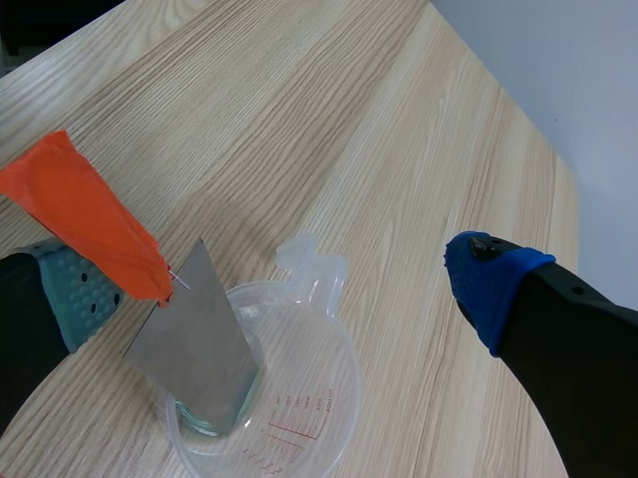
i need the depth for point (581, 150)
Tell me briefly.
=> 64.6 cm.
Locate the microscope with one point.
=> I can't see the microscope here.
Point (404, 394) to point (493, 423), how far? Tell me briefly.
=> I get 12.0 cm.
Locate an orange tag with one point.
=> (91, 213)
